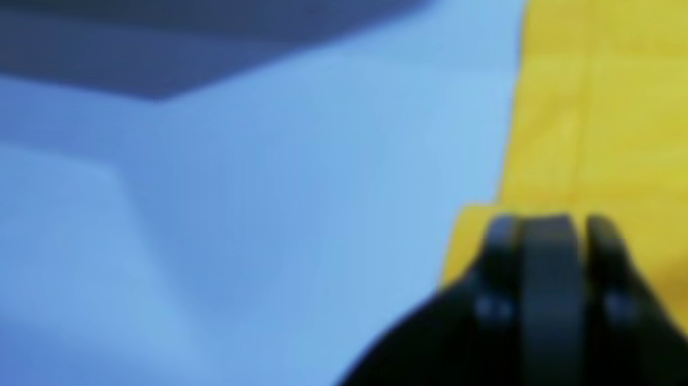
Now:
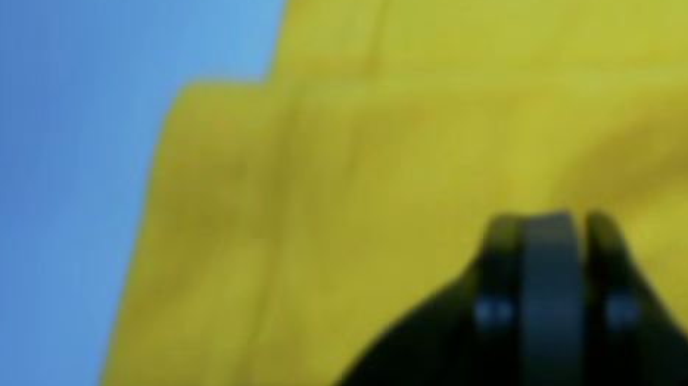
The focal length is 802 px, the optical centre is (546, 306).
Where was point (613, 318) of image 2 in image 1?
on the gripper
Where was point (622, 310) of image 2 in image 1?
on the gripper
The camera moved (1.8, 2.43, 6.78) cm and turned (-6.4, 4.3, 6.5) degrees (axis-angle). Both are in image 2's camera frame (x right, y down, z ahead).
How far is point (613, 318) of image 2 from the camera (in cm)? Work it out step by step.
In image 1: it moves with the camera, so can't triangulate
Depth by eye ~ 9.7 cm
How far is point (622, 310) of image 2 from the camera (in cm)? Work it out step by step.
In image 1: it moves with the camera, so can't triangulate
Depth by eye ~ 9.7 cm
